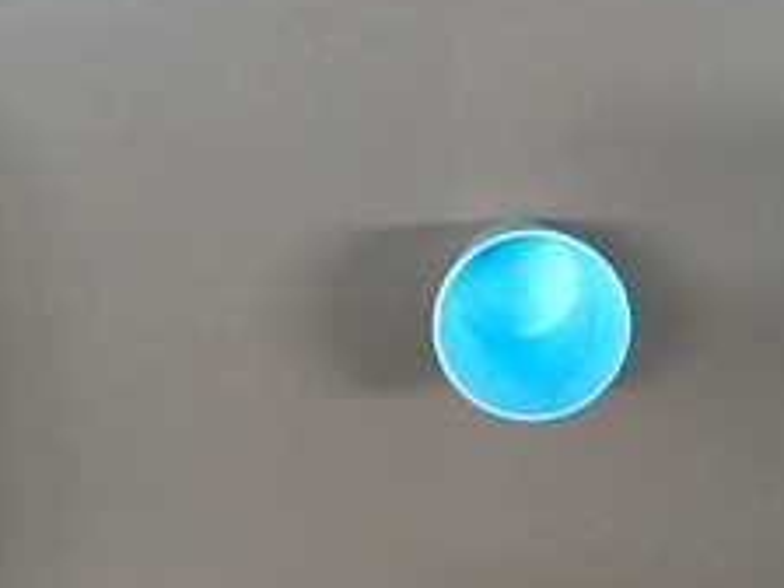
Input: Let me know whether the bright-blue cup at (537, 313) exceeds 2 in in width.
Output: Yep
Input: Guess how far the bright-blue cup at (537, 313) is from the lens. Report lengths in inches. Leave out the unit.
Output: 23.8
